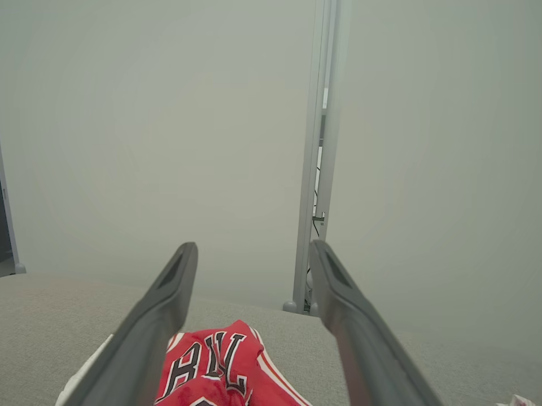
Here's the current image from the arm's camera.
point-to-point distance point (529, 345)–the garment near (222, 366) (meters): 0.833
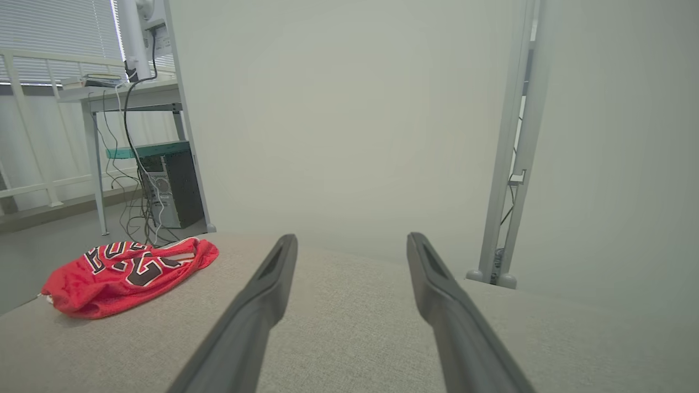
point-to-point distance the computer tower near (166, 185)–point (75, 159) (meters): 1.024
